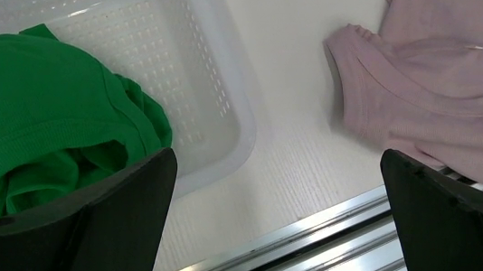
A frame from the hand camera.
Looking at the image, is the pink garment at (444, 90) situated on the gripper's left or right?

right

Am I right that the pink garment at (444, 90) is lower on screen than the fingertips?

no

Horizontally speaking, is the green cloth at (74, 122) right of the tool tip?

no

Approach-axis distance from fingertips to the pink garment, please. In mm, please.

189 millimetres

